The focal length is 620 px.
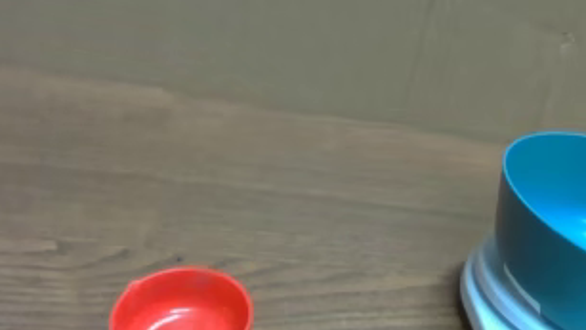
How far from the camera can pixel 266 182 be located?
485 mm

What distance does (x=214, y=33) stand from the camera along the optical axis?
1.930 feet

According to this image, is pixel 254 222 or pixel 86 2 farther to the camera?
pixel 86 2

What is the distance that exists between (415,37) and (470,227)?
8.27 inches

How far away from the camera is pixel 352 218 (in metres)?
0.457

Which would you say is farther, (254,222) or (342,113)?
(342,113)

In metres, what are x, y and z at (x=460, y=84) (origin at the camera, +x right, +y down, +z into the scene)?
(0.169, -0.081, 0.611)

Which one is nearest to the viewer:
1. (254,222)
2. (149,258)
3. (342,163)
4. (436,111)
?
(149,258)

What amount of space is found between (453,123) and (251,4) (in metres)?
0.228

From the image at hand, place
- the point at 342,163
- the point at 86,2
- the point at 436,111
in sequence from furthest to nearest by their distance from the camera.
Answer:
the point at 436,111 > the point at 86,2 > the point at 342,163

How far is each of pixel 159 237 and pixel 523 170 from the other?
232 mm

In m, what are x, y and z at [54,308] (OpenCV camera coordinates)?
(-0.120, 0.075, 0.342)

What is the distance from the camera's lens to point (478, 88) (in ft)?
2.009

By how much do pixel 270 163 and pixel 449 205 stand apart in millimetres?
149

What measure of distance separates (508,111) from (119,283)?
1.407 ft

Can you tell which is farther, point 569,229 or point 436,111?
point 436,111

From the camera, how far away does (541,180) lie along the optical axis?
1.278ft

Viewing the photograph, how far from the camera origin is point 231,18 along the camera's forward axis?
1.912 feet

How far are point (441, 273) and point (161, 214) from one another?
0.190 metres

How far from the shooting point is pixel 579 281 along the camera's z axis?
28.0 cm

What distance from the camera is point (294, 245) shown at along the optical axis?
16.50 inches

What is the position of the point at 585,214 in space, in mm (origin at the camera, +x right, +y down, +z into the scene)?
(202, 34, 402)

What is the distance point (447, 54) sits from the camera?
1.955 feet
